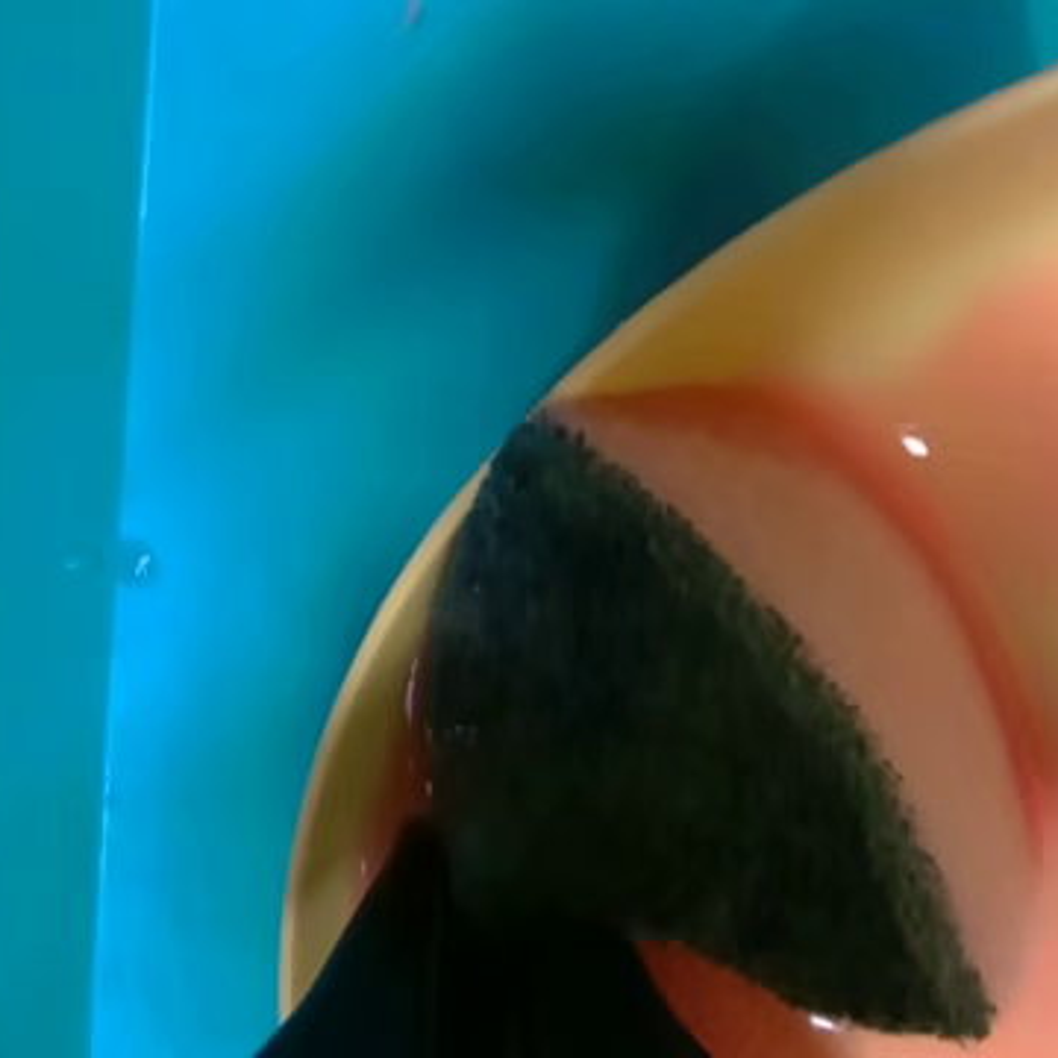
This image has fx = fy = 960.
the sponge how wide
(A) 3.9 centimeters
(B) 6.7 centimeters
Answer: (A)
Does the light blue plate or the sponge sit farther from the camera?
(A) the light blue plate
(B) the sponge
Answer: (A)
